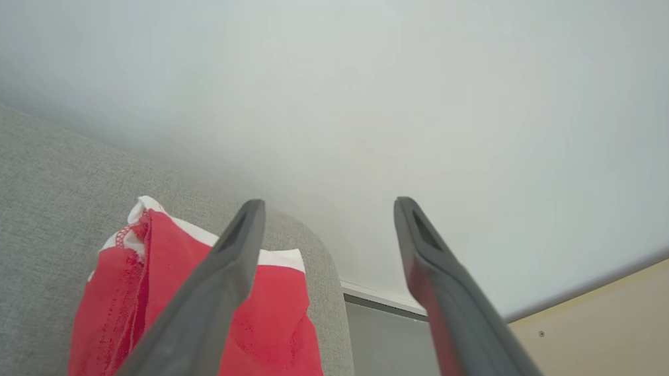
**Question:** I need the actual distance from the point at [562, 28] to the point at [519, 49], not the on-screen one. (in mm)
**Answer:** 46mm

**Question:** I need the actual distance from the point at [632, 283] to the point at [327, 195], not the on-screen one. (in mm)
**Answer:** 709mm

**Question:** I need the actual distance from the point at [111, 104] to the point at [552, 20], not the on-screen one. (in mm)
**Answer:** 473mm

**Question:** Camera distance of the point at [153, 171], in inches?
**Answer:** 10.7in

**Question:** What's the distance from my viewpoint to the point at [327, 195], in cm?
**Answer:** 46.1cm

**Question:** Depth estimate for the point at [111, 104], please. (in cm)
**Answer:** 35.1cm

